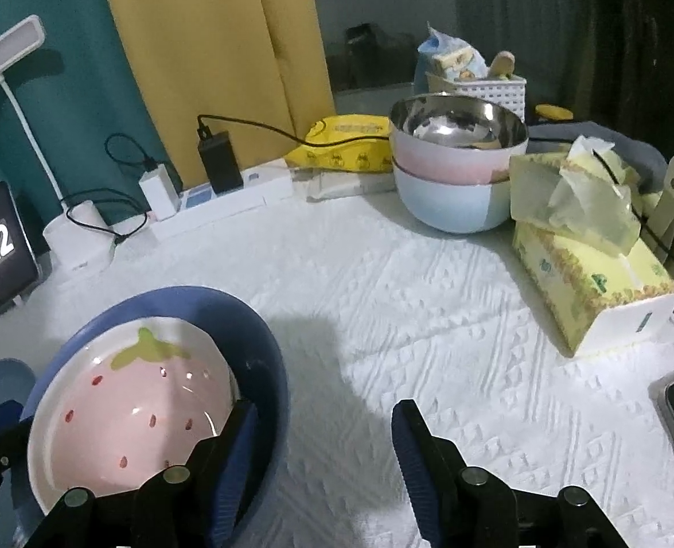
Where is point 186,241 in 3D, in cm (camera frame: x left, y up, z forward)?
(17.4, 4.1, 38.6)

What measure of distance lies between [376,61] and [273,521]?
71.6cm

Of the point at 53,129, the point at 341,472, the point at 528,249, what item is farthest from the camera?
the point at 53,129

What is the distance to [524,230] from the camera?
245 millimetres

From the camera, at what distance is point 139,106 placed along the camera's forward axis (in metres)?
0.389

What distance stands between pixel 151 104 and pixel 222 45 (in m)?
0.111

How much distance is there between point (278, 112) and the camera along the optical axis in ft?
1.329

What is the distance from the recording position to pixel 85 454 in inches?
4.73

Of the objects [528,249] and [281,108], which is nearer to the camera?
[528,249]

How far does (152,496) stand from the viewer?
0.058 metres

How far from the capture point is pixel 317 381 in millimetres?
219

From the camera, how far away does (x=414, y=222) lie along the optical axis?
33.3 centimetres

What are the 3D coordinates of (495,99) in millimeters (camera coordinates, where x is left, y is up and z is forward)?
(-175, 198, 331)

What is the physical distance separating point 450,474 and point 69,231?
492mm

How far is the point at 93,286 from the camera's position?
357 millimetres

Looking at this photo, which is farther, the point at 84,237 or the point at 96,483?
the point at 84,237

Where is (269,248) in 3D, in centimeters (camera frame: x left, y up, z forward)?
(6.6, 2.6, 34.3)

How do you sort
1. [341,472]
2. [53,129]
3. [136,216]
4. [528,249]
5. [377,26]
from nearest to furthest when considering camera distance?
[341,472], [528,249], [53,129], [136,216], [377,26]

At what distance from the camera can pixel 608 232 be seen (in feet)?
0.580

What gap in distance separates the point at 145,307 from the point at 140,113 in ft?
1.180

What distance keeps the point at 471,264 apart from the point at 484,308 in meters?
0.050

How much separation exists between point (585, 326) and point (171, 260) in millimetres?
386

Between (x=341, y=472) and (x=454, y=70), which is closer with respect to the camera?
(x=341, y=472)
